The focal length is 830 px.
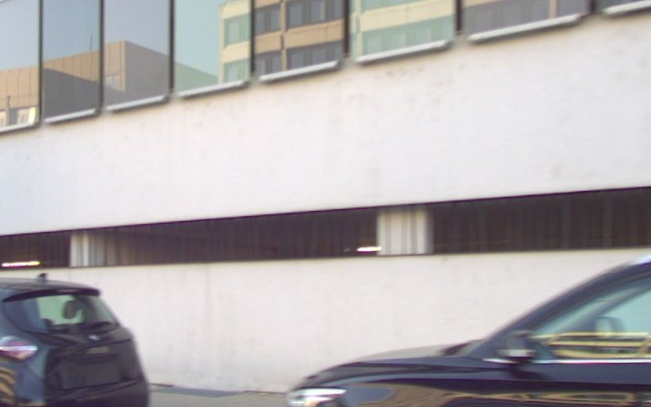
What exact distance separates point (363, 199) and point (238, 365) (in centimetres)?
273

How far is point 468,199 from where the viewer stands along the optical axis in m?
9.74

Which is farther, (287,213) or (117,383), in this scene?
(287,213)

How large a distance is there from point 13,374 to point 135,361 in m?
1.15

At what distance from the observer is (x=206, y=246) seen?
609 inches

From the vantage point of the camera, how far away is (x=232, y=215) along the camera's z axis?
36.8 ft

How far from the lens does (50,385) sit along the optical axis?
608 centimetres

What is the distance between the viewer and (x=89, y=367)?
6418 millimetres

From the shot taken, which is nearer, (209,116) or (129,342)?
(129,342)

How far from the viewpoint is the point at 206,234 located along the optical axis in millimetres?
13477

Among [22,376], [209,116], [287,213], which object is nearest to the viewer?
[22,376]

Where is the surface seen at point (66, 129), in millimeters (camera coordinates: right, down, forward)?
(-4114, -1163, 12914)

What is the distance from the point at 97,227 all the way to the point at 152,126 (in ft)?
5.74

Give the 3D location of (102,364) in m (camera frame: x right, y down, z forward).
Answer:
(-1.83, 1.26, 6.55)

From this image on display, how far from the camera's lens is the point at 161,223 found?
11769 mm

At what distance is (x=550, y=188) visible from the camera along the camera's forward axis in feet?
30.4

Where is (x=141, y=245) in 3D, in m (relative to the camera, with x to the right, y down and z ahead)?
(-3.13, 0.67, 13.82)

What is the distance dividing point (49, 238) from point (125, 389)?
8095mm

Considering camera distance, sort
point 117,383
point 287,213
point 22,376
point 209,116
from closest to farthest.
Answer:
1. point 22,376
2. point 117,383
3. point 287,213
4. point 209,116

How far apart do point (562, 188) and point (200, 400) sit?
468 cm

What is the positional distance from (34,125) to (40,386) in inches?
317

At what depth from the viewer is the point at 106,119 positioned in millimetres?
12530
